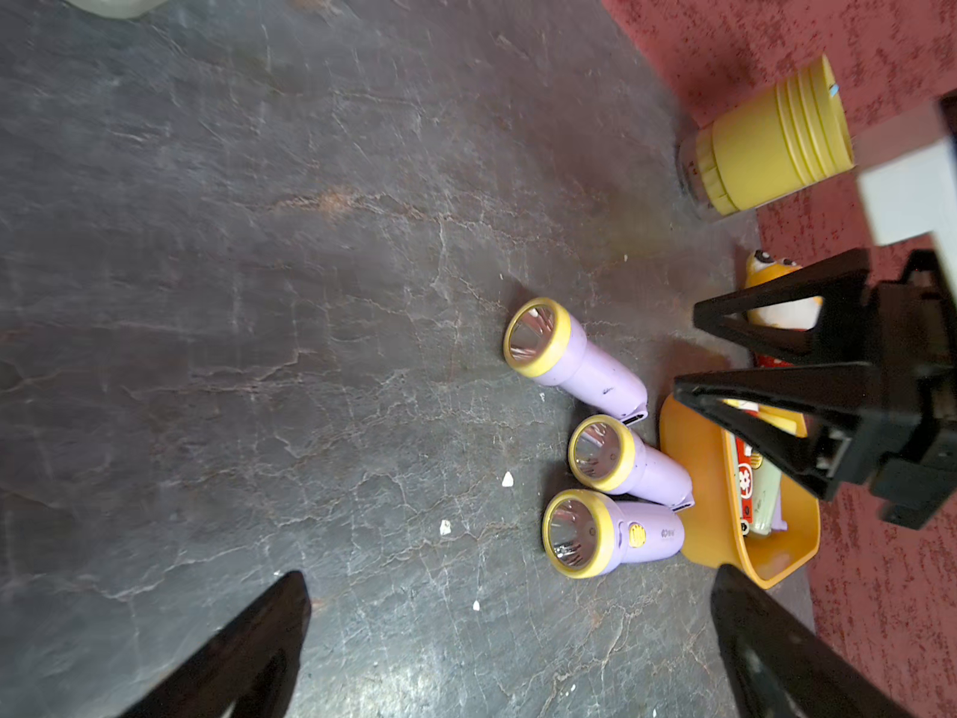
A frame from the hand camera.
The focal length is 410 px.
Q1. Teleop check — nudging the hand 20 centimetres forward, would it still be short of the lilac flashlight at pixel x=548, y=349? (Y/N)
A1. N

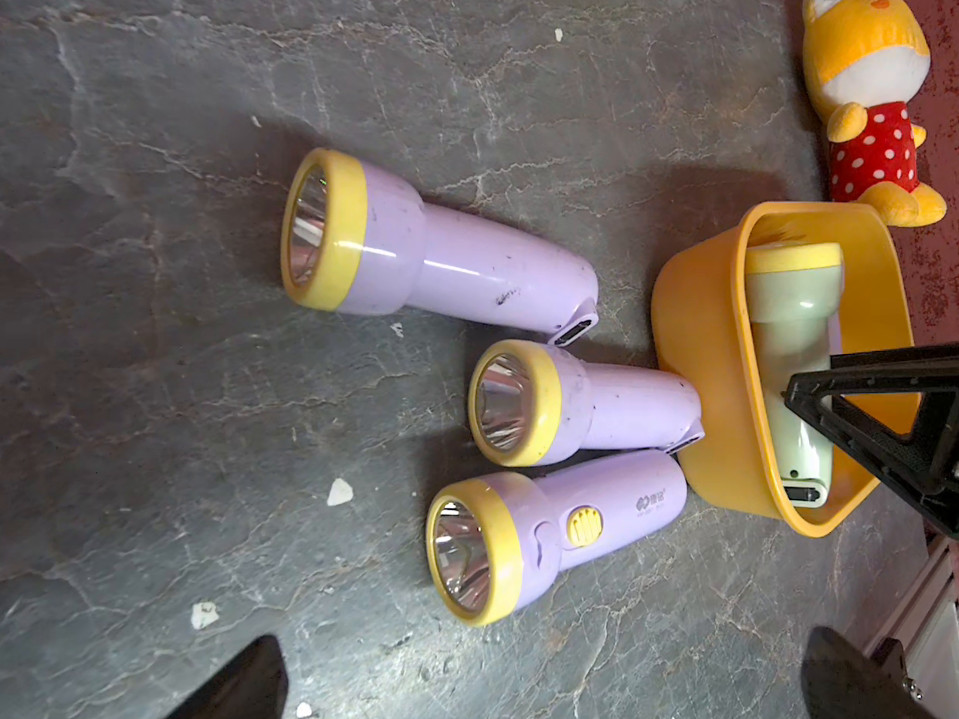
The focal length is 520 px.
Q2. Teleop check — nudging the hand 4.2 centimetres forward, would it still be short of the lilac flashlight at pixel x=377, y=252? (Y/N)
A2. Y

